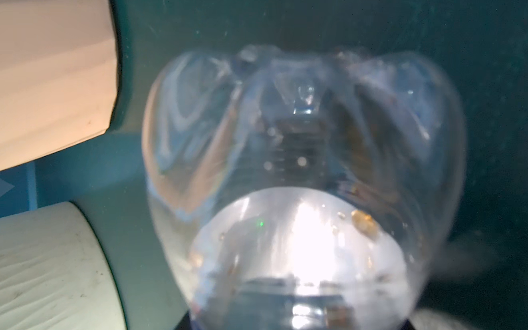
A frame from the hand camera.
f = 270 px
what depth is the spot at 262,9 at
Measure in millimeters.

101mm.

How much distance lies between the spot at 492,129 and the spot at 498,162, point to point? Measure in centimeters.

0.8cm.

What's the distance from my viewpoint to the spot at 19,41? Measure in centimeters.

14.1cm.

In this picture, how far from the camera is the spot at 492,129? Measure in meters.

0.063m.

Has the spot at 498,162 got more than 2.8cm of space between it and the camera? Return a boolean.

True

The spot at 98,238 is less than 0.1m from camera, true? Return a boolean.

False

